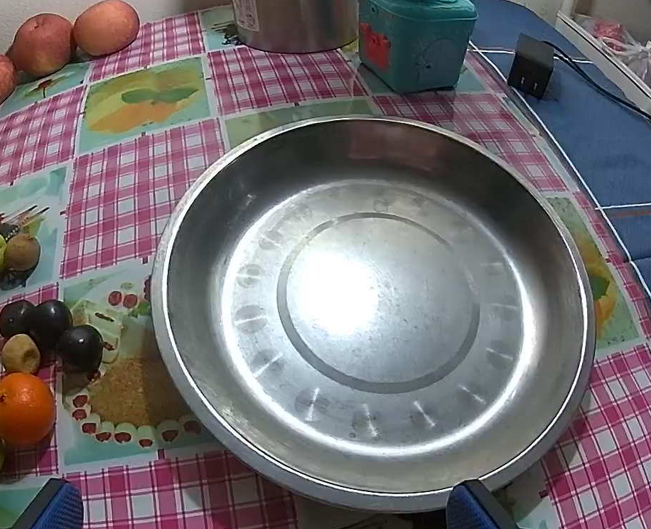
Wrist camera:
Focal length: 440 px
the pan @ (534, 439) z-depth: 0.17 metres
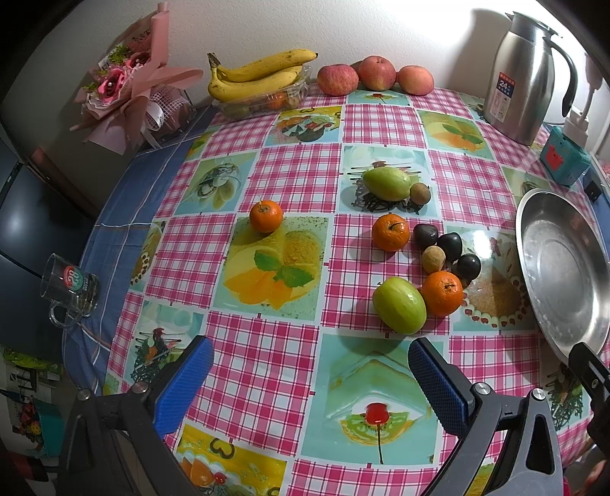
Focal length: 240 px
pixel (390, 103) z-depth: 0.33 metres
